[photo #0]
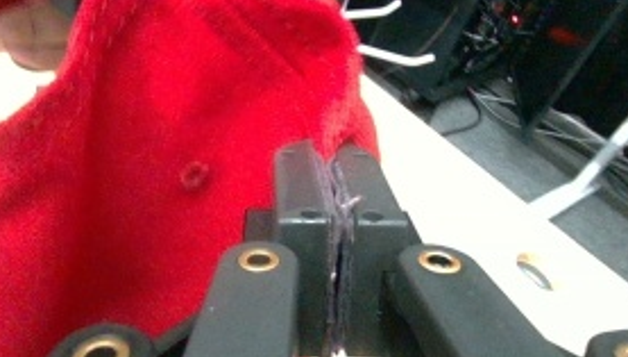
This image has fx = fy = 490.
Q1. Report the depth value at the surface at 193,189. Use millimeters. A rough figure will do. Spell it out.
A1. one hundred twenty-nine millimetres

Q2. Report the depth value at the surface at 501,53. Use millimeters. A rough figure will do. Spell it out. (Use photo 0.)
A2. two thousand one hundred nine millimetres

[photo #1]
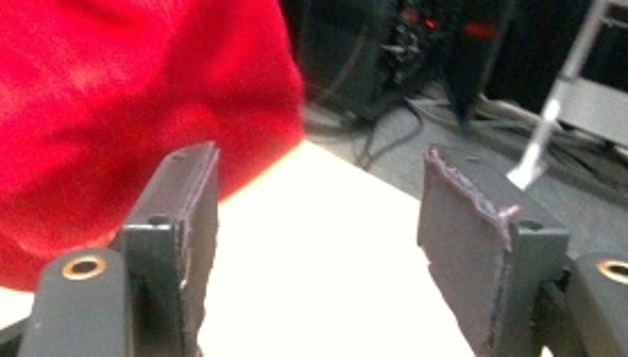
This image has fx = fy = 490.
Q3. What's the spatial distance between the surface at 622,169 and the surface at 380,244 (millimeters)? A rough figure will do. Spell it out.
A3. one thousand seven hundred seventy-eight millimetres

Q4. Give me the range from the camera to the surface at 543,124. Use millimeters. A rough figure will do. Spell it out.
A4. one thousand six hundred fifty-three millimetres

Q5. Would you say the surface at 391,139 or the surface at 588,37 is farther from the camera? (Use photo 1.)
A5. the surface at 391,139

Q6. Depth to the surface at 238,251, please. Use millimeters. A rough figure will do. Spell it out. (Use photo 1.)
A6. four hundred ninety-five millimetres

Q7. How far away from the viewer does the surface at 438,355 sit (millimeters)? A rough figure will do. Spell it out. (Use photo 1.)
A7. four hundred thirty-one millimetres

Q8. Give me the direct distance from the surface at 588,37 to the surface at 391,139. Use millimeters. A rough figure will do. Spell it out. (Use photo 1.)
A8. seven hundred eight millimetres

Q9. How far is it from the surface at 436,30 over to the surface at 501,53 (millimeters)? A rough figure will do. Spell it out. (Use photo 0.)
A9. five hundred seventy-four millimetres

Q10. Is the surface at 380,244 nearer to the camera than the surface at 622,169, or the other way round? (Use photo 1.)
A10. the surface at 380,244

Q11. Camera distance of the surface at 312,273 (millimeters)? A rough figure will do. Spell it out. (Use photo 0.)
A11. eighty-one millimetres

